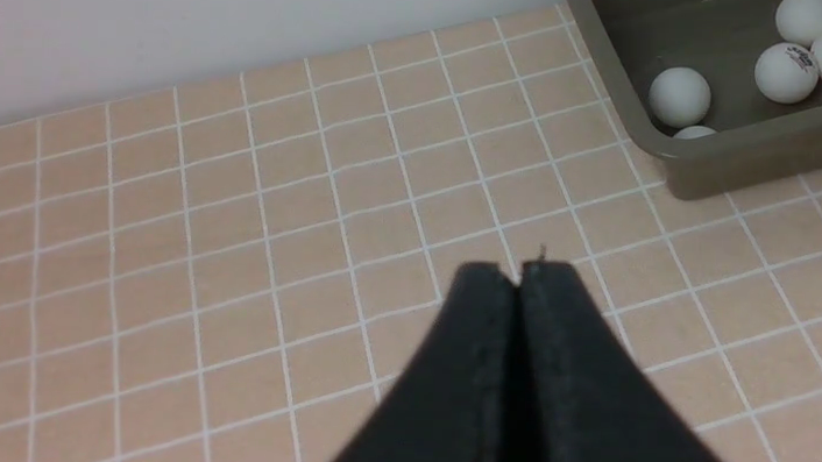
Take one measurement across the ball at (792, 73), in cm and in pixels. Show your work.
Physical span ≈ 4.1 cm
Endpoints: (755, 73), (819, 73)
Apparent span = 819 − 755 = 64 px
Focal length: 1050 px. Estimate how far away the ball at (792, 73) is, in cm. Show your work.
Depth = focal length × physical span ÷ apparent span = 1050 × 4.1 ÷ 64 = 67.3 cm
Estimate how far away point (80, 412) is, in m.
0.61
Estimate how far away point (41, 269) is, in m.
0.68
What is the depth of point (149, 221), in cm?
70.1
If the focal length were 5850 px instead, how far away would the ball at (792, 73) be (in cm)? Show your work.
Depth = focal length × physical span ÷ apparent span = 5850 × 4.1 ÷ 64 = 374.8 cm
